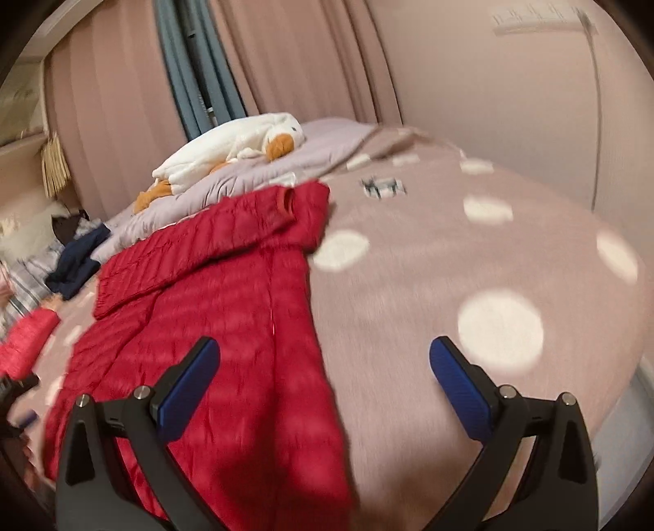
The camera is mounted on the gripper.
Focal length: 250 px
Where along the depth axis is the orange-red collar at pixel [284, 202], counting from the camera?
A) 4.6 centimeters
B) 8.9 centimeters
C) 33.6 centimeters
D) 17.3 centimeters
C)

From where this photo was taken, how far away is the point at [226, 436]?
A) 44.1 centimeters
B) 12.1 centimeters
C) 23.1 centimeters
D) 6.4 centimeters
B)

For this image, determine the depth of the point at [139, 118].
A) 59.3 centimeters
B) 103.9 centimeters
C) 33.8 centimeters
B)

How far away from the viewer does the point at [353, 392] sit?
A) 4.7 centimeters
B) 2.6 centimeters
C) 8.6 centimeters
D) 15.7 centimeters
D)

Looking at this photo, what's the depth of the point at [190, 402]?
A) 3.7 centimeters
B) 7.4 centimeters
B)

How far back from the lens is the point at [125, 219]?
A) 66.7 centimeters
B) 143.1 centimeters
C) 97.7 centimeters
C)

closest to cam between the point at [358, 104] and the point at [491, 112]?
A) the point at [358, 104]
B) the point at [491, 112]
B)

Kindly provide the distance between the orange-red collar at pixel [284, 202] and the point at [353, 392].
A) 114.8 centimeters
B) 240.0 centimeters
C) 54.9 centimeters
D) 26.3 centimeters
D)

